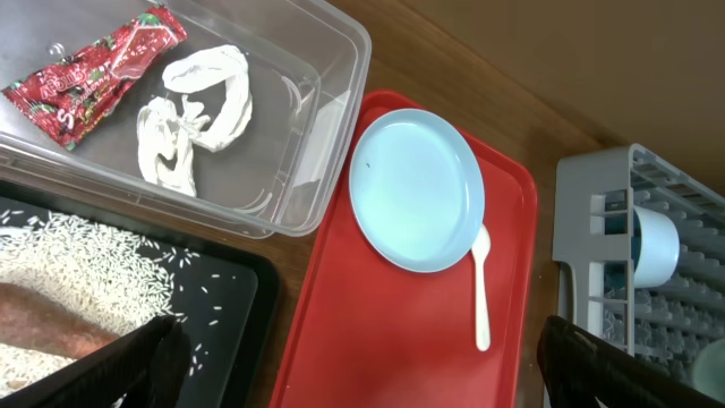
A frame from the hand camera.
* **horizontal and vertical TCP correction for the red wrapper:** left by 0.22 m, up by 0.03 m
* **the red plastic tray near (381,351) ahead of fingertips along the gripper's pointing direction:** 0.20 m
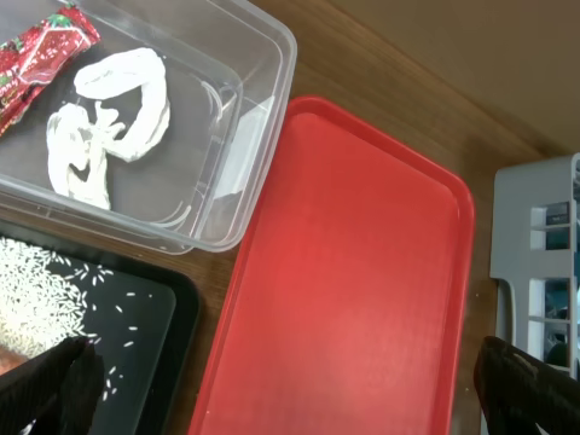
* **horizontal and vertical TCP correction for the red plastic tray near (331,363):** right by 0.04 m, down by 0.23 m
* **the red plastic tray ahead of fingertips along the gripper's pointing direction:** 0.22 m
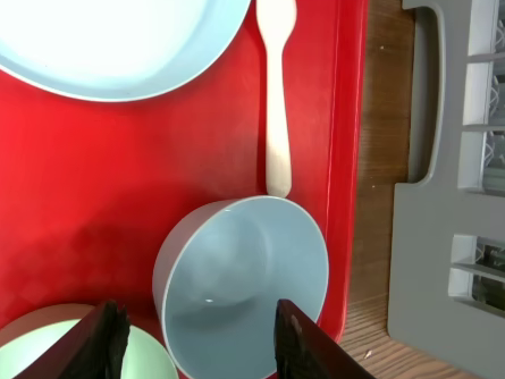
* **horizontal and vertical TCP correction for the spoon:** right by 0.05 m, up by 0.07 m
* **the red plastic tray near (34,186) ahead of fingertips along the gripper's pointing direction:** 0.11 m
